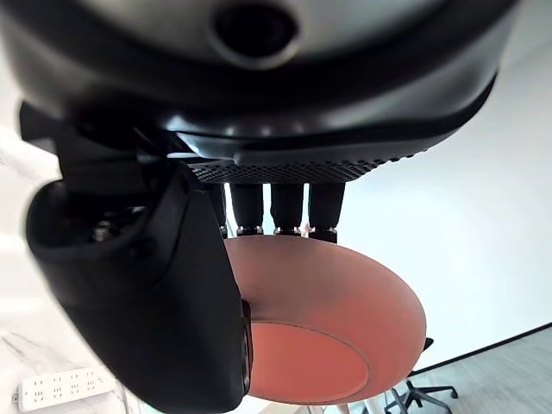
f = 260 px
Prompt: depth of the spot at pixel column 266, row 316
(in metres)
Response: 0.113

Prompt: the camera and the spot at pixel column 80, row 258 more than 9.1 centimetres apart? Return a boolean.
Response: false

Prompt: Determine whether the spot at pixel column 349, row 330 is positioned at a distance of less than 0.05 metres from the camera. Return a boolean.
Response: false

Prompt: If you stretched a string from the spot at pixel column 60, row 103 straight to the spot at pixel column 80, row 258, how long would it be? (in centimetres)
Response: 2.7

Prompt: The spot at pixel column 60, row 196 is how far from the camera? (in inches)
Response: 2.0

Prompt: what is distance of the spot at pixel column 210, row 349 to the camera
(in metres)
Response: 0.067

